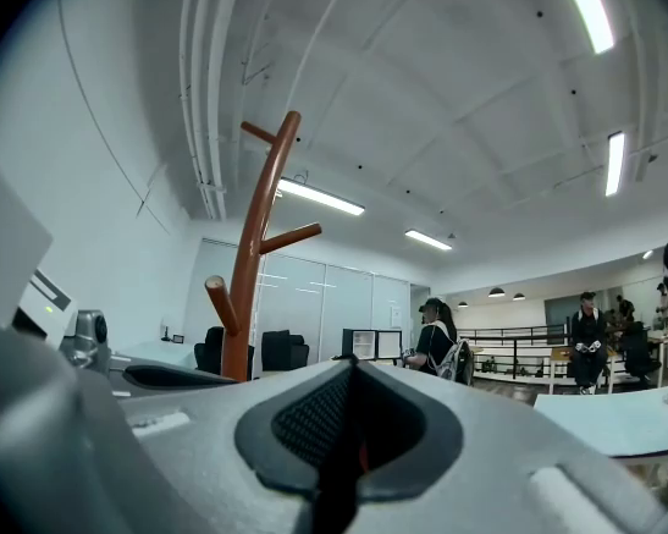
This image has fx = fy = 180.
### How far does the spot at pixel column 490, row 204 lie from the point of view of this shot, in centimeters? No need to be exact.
296

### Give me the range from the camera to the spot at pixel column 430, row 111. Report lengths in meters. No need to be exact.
1.74

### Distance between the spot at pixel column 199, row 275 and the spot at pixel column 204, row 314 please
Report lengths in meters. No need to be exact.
0.60

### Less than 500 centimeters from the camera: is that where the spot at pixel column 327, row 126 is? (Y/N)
Y.

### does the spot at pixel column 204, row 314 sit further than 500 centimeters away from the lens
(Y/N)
N.

